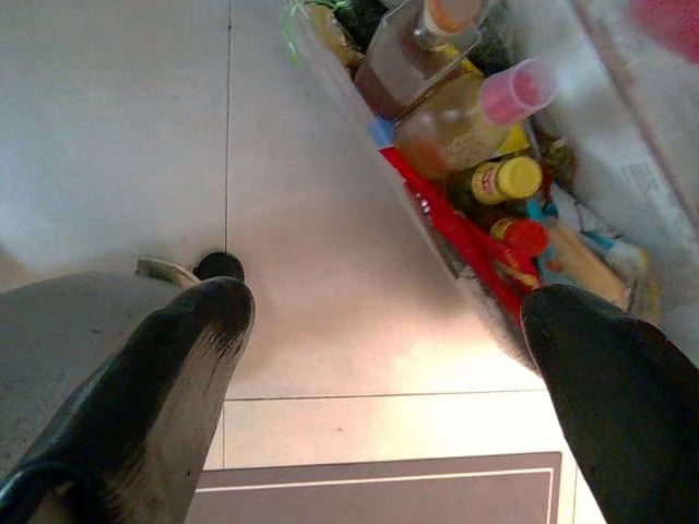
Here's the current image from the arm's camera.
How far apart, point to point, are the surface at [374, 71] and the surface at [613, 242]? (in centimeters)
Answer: Best guess: 26.3 cm.
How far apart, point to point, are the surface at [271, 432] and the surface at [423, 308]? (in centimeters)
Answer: Best guess: 29.5 cm.
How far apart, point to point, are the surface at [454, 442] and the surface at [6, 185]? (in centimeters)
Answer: Best guess: 74.0 cm.
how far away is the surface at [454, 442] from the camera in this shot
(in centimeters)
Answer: About 71.6 cm from the camera.
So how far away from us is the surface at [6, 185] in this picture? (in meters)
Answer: Looks like 0.558 m.
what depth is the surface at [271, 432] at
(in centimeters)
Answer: I'd say 66.1 cm.
